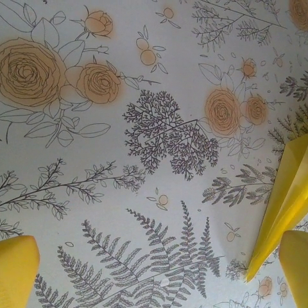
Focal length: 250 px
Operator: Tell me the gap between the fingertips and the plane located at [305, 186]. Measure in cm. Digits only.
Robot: 20.5
